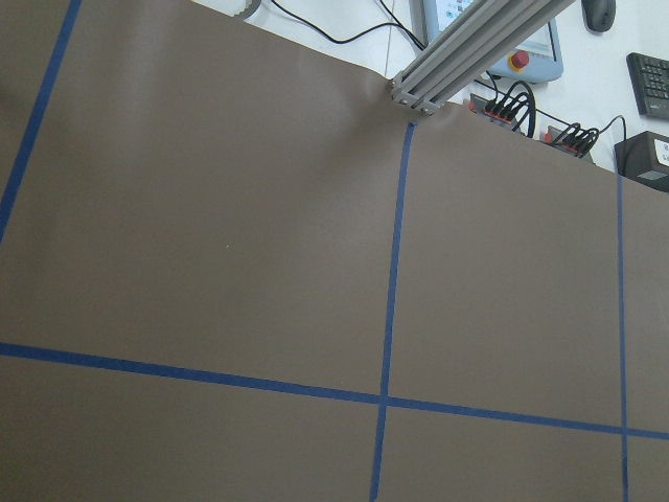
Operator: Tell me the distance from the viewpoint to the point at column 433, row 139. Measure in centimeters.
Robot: Maybe 64.4cm.
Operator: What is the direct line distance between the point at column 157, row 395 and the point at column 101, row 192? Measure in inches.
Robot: Roughly 7.9in in a straight line.
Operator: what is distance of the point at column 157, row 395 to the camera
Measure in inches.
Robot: Approximately 17.7in.
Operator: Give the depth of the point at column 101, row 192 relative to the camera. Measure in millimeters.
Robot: 465mm or so.
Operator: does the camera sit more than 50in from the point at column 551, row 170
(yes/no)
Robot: no
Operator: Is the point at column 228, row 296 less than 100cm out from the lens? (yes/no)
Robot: yes
